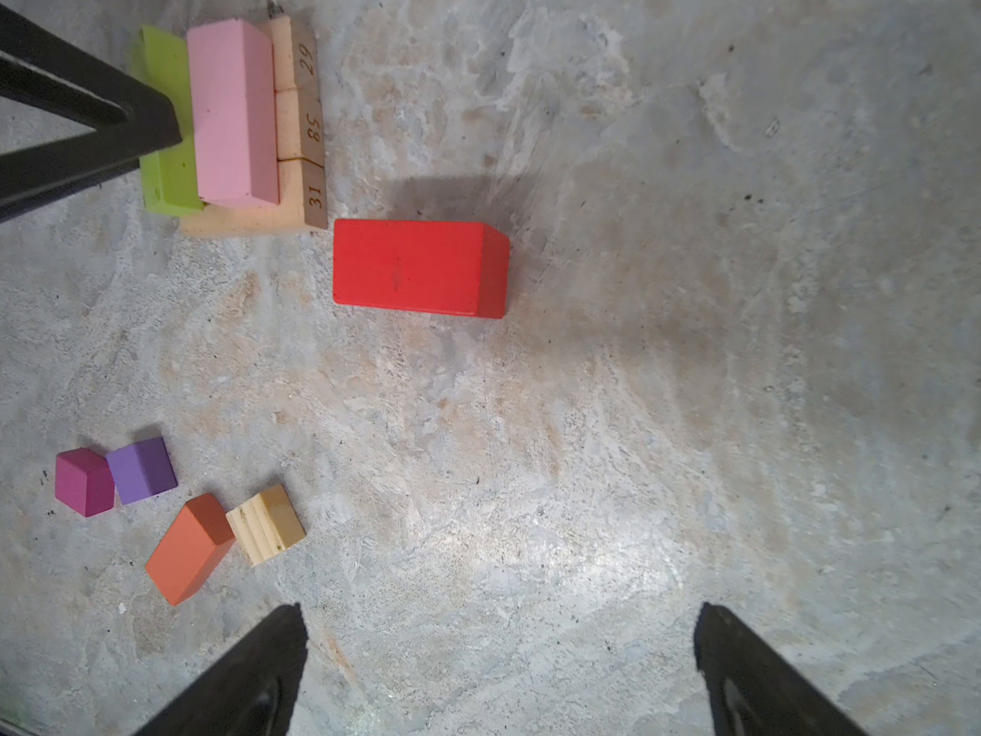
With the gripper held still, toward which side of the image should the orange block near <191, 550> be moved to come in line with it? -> right
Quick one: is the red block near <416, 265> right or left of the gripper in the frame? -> left
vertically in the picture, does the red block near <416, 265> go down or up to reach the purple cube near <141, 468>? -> down
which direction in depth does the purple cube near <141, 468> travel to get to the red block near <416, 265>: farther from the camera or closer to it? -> closer
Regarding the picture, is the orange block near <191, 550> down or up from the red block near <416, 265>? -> down
